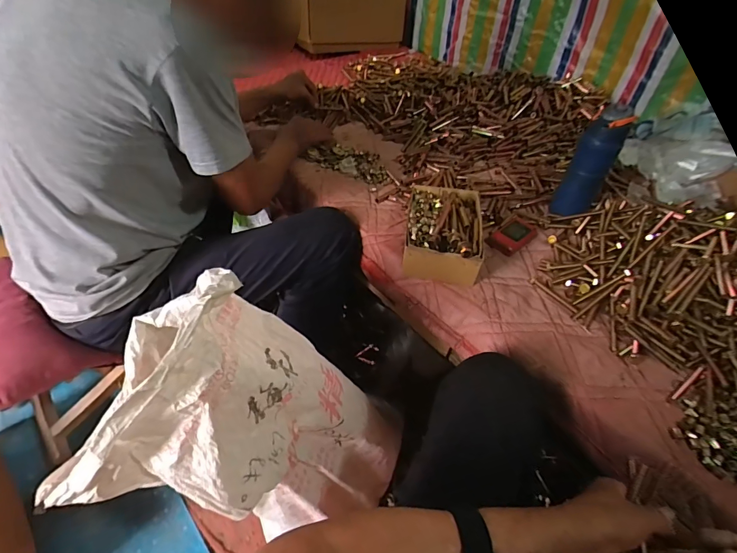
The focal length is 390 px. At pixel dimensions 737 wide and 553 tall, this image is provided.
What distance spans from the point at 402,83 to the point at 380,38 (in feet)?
1.36

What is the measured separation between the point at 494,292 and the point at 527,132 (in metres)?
0.56

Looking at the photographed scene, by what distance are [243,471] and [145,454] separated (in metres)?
0.10

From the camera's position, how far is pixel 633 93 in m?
1.02

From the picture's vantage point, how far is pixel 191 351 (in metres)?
0.38

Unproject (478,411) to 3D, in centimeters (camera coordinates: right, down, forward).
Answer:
(14.6, 18.0, 52.3)

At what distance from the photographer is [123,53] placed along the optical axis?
0.48 m

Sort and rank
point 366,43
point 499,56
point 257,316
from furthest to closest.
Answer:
point 366,43
point 499,56
point 257,316

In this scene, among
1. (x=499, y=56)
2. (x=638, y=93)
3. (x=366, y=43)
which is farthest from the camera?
(x=366, y=43)

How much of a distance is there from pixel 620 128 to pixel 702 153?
11.09 inches

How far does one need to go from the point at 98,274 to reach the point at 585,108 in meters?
1.17

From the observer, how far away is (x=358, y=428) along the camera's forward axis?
2.208ft

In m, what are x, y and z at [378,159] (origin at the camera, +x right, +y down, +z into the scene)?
(0.024, -0.287, 0.957)

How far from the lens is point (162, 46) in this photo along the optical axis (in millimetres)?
487

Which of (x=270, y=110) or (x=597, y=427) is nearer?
(x=597, y=427)

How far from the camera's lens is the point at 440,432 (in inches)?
21.86

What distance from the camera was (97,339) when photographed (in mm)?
646

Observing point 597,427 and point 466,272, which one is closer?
point 597,427

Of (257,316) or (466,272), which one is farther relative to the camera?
(466,272)

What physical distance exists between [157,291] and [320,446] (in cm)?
37.8

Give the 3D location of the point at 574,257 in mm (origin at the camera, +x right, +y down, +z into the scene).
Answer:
(395, -37, 753)

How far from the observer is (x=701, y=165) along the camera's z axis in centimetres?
81.0

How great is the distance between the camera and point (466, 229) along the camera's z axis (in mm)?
675
